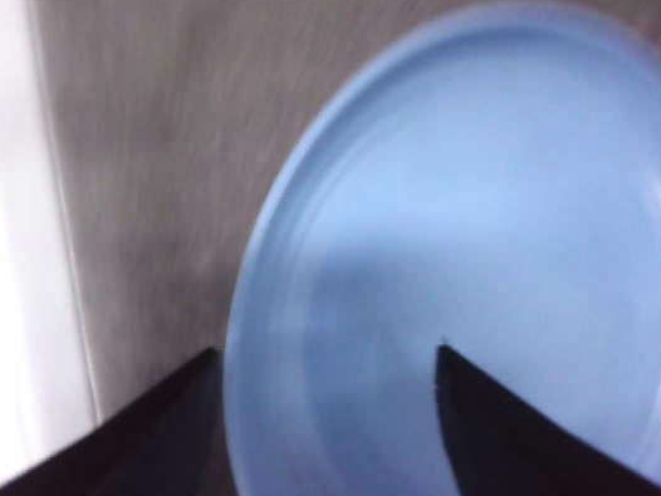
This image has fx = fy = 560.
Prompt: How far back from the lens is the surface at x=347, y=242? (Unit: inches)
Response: 6.6

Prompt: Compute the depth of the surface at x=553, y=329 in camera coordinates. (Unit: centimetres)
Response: 19.8

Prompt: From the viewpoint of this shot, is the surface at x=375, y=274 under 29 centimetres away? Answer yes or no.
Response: Yes.

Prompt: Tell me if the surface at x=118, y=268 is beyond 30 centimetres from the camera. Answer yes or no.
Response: No.

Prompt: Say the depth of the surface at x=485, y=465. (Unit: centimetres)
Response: 9.3

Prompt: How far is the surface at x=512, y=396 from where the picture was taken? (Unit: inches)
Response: 3.8

